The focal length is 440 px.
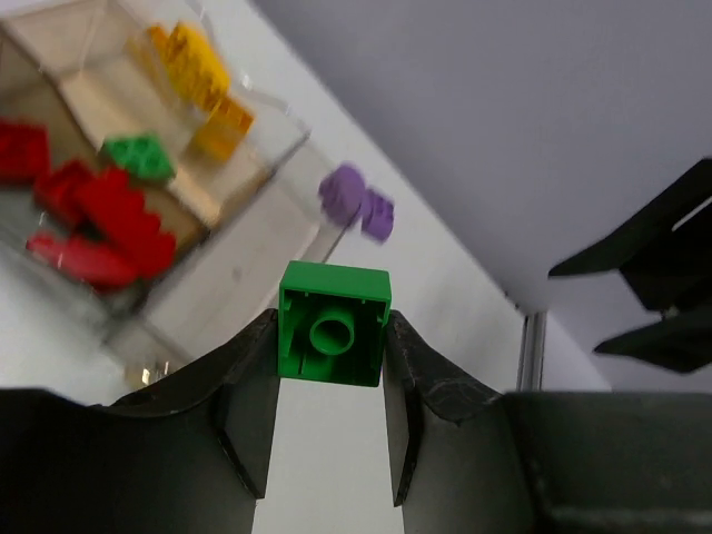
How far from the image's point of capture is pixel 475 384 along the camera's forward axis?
0.273 ft

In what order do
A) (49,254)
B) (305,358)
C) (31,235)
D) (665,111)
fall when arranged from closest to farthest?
(305,358), (49,254), (31,235), (665,111)

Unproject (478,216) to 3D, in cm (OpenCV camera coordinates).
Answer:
(19.6, -8.2, 65.3)

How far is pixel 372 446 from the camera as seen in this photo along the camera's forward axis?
388 millimetres

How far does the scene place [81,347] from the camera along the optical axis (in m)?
0.27

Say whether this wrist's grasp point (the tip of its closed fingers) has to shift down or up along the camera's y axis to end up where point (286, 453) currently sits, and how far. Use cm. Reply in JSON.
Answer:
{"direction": "down", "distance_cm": 12.2}

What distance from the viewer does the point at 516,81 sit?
51.6 centimetres

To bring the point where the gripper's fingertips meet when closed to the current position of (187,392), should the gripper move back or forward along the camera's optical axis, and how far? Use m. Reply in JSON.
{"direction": "back", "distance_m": 0.072}

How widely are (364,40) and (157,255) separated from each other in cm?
42.2

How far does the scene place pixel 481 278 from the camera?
632 mm

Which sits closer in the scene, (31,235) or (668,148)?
(31,235)

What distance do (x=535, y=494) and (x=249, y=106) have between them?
460 mm

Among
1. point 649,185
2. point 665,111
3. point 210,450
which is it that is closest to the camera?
point 210,450

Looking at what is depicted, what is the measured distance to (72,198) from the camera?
265mm

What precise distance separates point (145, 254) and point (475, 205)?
49.9cm

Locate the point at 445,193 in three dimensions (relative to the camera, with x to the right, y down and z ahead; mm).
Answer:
(145, -116, 646)

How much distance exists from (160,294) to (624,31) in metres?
0.52

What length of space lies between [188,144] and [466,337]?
0.39 metres

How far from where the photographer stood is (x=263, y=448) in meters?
0.12

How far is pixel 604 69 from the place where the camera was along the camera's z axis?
479mm

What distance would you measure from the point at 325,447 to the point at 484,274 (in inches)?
15.31

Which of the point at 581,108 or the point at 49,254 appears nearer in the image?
the point at 49,254

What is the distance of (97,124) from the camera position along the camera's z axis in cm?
32.2

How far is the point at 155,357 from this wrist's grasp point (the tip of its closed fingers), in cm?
15.5

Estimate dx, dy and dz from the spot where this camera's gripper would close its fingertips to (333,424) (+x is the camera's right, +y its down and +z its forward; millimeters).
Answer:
(-7, 113, 220)

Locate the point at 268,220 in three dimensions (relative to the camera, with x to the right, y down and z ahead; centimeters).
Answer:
(-7.3, -4.6, 40.3)
